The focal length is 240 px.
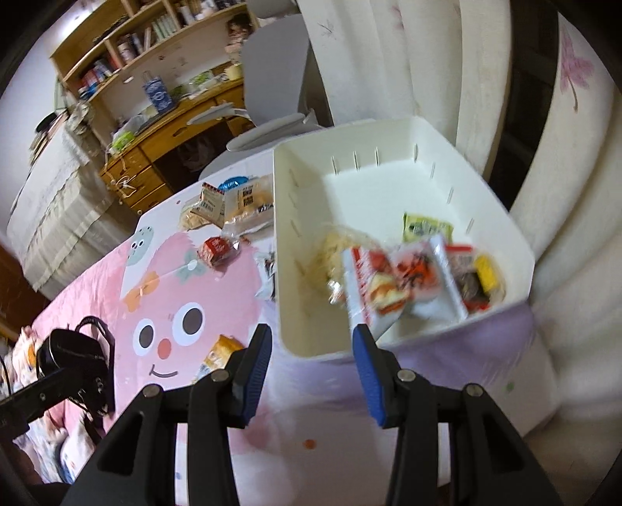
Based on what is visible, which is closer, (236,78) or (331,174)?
(331,174)

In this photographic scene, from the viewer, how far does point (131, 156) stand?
92.6 centimetres

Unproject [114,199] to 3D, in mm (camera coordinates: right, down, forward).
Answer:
(-1288, -443, 1110)

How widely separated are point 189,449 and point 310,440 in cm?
21.6

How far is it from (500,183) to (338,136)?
0.277m

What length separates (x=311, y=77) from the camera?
0.554m

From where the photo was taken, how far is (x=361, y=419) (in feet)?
0.675

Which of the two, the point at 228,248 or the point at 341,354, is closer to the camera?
the point at 341,354

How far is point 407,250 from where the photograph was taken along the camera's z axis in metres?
0.204

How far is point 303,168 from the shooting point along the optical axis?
374 mm

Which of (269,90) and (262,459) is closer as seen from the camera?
(262,459)

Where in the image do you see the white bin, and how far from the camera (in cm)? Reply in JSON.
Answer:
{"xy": [295, 311], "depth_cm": 22.6}

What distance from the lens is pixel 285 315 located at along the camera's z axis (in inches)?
7.85

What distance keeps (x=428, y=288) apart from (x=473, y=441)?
0.150m

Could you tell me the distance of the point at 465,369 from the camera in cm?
20.0

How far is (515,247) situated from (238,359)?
25.8cm

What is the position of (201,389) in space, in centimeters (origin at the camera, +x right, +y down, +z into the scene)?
(-3.7, 4.0, 6.6)

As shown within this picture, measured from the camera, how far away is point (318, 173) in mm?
385
